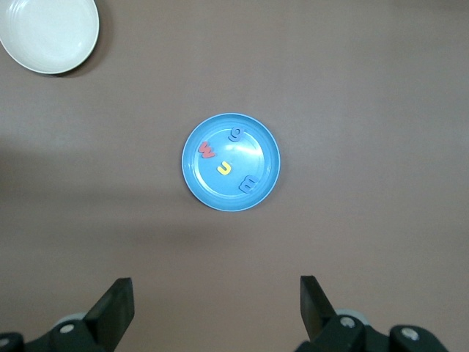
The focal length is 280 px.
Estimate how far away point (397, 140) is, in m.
0.592
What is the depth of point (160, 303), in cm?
60.4
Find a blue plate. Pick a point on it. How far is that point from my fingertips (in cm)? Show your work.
Where the fingertips would meet: at (217, 280), depth ≈ 16.4 cm
Blue plate: at (257, 138), depth ≈ 58.3 cm
Forward = object depth - fingertip depth = 58.3 - 16.4 = 41.9 cm
Right of the fingertips ≈ 5.5 cm
Down from the fingertips ≈ -13.8 cm
Straight-line distance = √(forward² + right² + down²) = √(41.9² + 5.5² + (-13.8)²) = 44.5 cm
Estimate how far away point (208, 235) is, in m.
0.599
